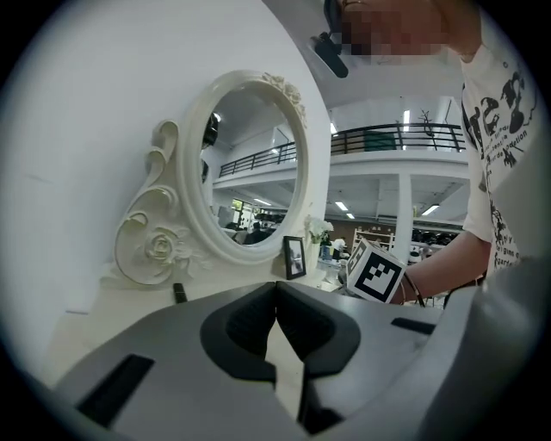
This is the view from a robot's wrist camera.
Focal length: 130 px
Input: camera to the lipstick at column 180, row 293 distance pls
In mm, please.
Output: The lipstick at column 180, row 293 sits about 188 millimeters away.
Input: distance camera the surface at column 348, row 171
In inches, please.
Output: Estimated at 105 inches.
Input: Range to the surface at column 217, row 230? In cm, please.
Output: That's 28 centimeters.
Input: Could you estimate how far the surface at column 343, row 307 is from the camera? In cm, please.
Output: It's roughly 6 centimeters from the lens.
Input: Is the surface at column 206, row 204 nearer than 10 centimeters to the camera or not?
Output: no
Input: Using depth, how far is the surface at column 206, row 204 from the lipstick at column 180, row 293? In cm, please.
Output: It's about 18 centimeters.
